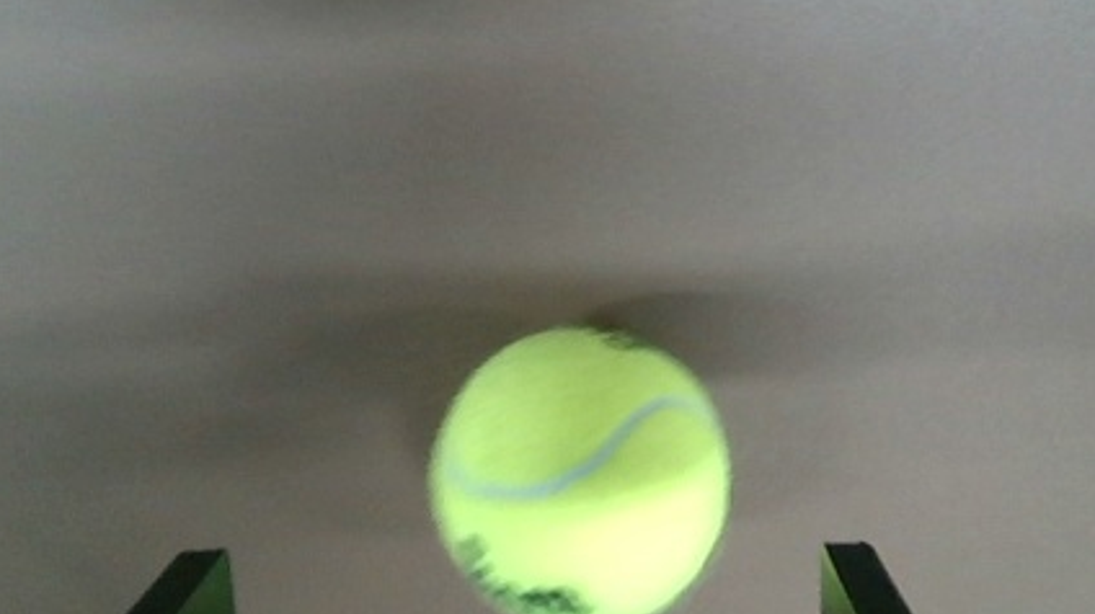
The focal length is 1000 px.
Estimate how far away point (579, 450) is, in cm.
20.6
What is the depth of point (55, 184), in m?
0.242
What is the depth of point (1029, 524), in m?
0.273
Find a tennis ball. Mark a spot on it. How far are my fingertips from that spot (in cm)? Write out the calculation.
Where the fingertips would meet: at (528, 568), depth ~ 16.4 cm
Tennis ball: at (579, 478), depth ~ 20.4 cm
Ahead = object depth - fingertip depth = 20.4 - 16.4 = 4.0 cm
Right of the fingertips ~ 0.8 cm
Down from the fingertips ~ -0.4 cm
Straight-line distance = sqrt(ahead**2 + right**2 + down**2) = sqrt(4.0**2 + 0.8**2 + (-0.4)**2) = 4.1 cm
